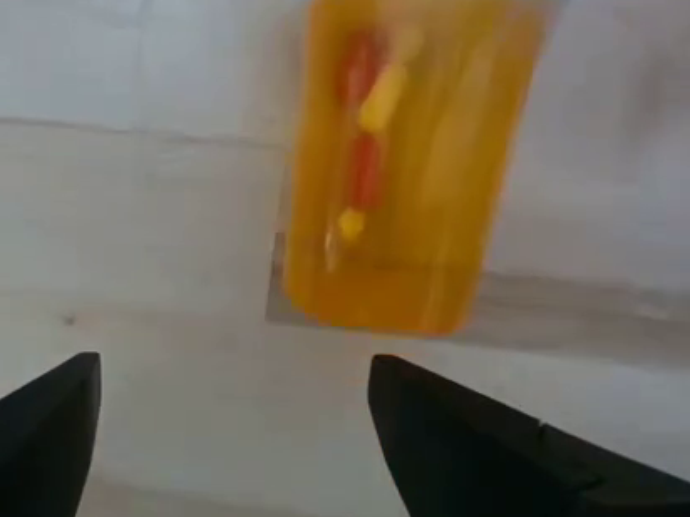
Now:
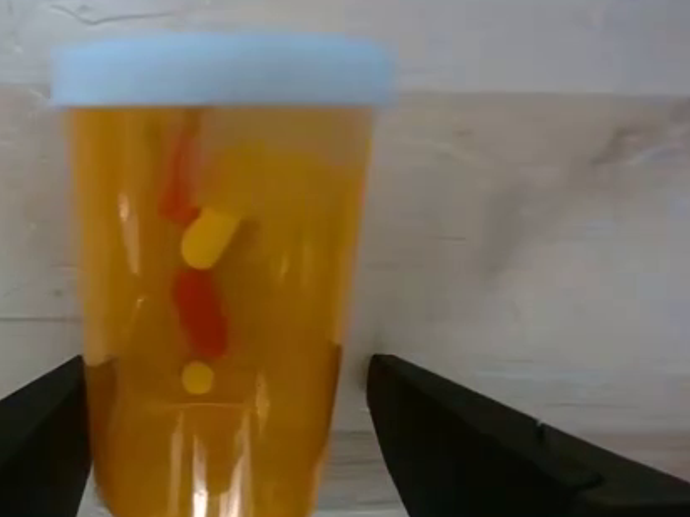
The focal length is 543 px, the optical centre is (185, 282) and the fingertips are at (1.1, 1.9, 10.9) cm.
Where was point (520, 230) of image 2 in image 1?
[660, 102]
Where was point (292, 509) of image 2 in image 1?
[448, 314]
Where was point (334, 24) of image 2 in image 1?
out of view
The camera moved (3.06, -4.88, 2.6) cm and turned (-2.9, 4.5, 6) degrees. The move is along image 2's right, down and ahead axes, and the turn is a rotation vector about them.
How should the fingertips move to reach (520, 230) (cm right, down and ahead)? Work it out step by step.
In image 1: (660, 102)
Lens distortion: small
Corrected for the turn = (660, 102) rotated by (2.9, -4.5, -6) degrees = (576, 38)
Parallax in y = 38 - 230 = -192 px
Pixels from centre = 38 - 282 = -244 px
Depth = (focal length × move down - pixels from centre × move ahead) / parallax = (543 × (-4.88) - (-244) × 2.6) / (-192) = (-2649.84 - (-634.4)) / (-192) = -2015.44 / (-192) = 10.5 cm
Right of the camera = (x - centre x) × depth / focal length = (520 - 185) × 10.5 / 543 = 6.5 cm
Down from the camera = (y - centre y) × depth / focal length = (230 - 282) × 10.5 / 543 = -1.0 cm
From the fingertips = (right, down, depth) - fingertips = (6.5, -1.0, 10.5) - (1.1, 1.9, 10.9) = (5.4, -2.9, -0.4) cm
Between the fingers? no
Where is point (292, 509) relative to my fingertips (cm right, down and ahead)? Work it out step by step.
In image 1: (448, 314)
Lens distortion: small
Corrected for the turn = (448, 314) rotated by (2.9, -4.5, -6) degrees = (398, 261)
Parallax in y = 261 - 509 = -248 px
Pixels from centre = 261 - 282 = -21 px
Depth = (focal length × move down - pixels from centre × move ahead) / parallax = (543 × (-4.88) - (-21) × 2.6) / (-248) = (-2649.84 - (-54.6)) / (-248) = -2595.24 / (-248) = 10.5 cm
Right of the camera = (x - centre x) × depth / focal length = (292 - 185) × 10.5 / 543 = 2.1 cm
Down from the camera = (y - centre y) × depth / focal length = (509 - 282) × 10.5 / 543 = 4.4 cm
From the fingertips = (right, down, depth) - fingertips = (2.1, 4.4, 10.5) - (1.1, 1.9, 10.9) = (1.0, 2.5, -0.4) cm
Between the fingers? no
